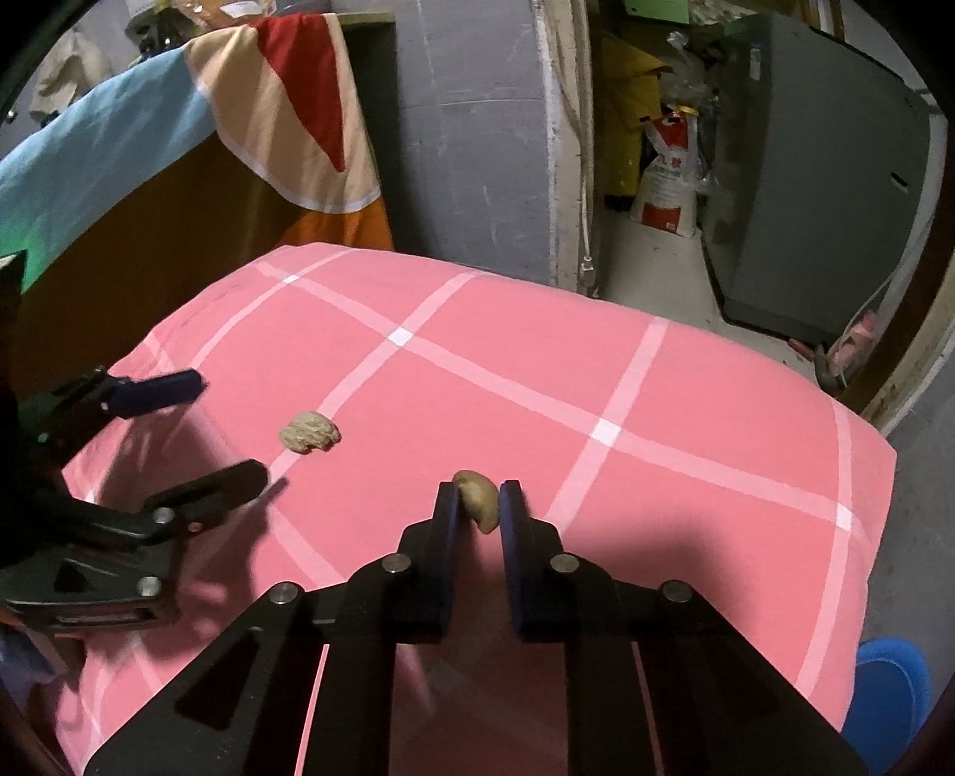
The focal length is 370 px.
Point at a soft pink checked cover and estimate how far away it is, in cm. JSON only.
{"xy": [656, 466], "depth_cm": 11.9}
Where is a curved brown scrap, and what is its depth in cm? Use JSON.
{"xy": [477, 498], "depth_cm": 11.7}
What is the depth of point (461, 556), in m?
0.112
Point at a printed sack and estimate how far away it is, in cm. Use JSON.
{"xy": [668, 185], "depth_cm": 101.3}
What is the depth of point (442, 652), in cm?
9.2
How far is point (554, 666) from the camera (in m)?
0.084
